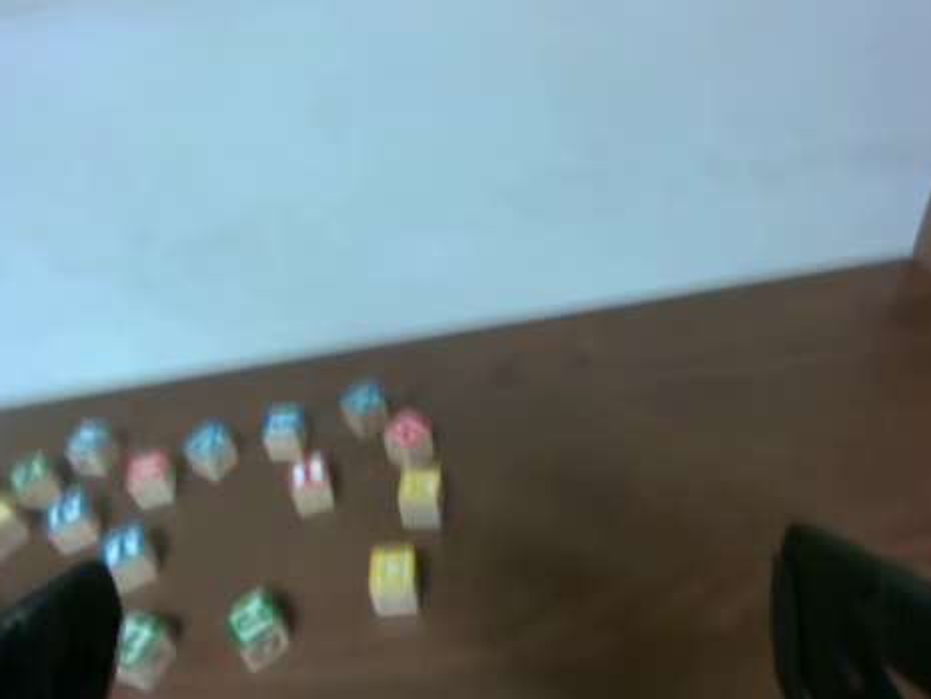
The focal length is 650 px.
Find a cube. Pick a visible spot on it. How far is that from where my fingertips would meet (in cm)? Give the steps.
Where the fingertips would meet: at (424, 596), depth ~ 9.5 cm
Cube: at (257, 621), depth ~ 42.2 cm
Forward = object depth - fingertip depth = 42.2 - 9.5 = 32.7 cm
Right of the fingertips ~ -11.0 cm
Down from the fingertips ~ 13.7 cm
Straight-line distance = sqrt(forward**2 + right**2 + down**2) = sqrt(32.7**2 + (-11.0)**2 + 13.7**2) = 37.1 cm
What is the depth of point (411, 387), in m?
0.622
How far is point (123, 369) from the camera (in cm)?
66.7
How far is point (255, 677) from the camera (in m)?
0.425
